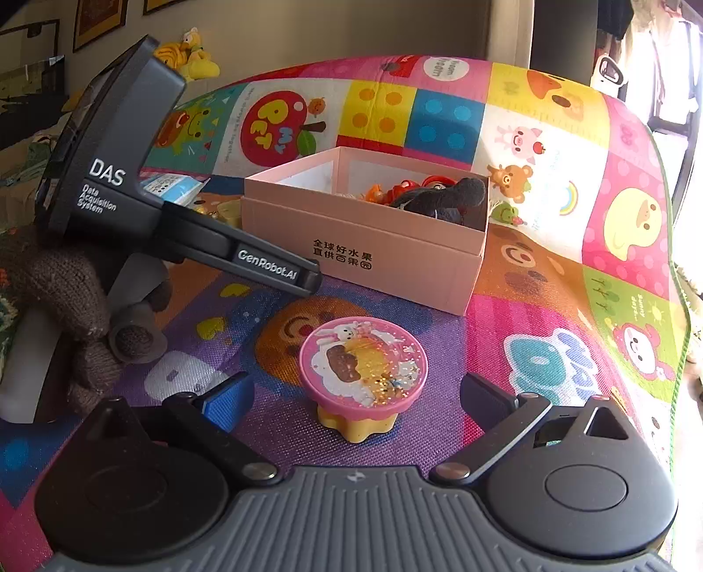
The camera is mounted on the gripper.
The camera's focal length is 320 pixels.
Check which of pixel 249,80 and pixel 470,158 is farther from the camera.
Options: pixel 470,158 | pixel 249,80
pixel 249,80
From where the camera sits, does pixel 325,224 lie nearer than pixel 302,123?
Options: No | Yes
Yes
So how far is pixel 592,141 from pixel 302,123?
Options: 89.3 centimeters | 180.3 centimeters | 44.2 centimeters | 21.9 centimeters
44.2 centimeters
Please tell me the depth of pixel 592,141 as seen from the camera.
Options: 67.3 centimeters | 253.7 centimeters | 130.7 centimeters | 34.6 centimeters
34.6 centimeters
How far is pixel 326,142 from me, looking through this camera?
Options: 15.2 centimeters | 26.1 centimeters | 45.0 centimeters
45.0 centimeters
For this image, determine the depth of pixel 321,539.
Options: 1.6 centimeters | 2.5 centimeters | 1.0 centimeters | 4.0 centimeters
4.0 centimeters
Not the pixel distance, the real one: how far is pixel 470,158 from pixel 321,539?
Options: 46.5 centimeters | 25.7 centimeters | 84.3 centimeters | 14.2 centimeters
46.5 centimeters
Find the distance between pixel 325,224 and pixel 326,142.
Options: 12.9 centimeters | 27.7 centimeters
27.7 centimeters
